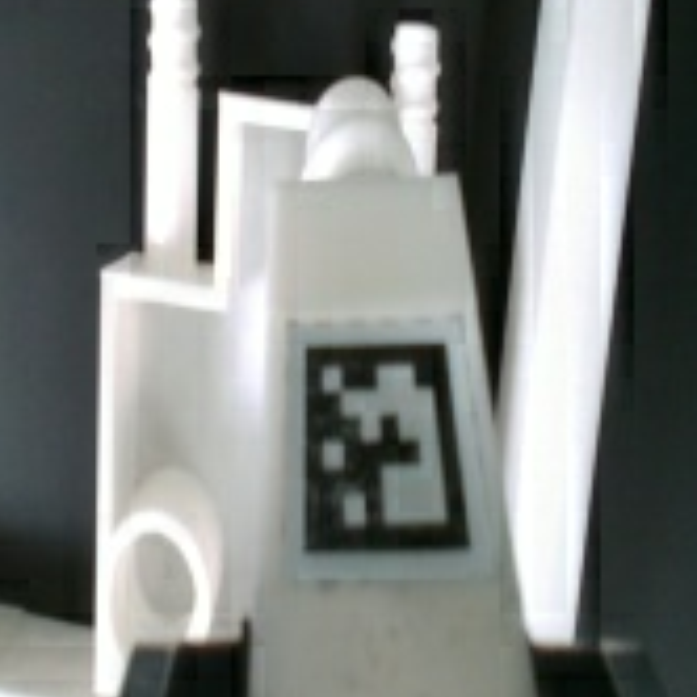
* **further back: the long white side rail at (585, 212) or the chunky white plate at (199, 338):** chunky white plate
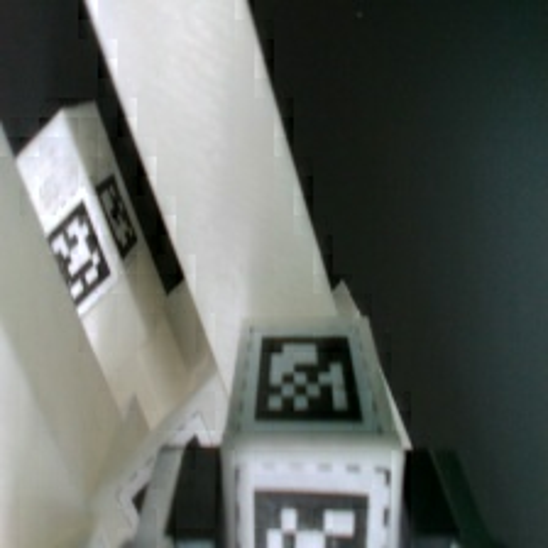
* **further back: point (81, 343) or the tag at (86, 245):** tag at (86, 245)
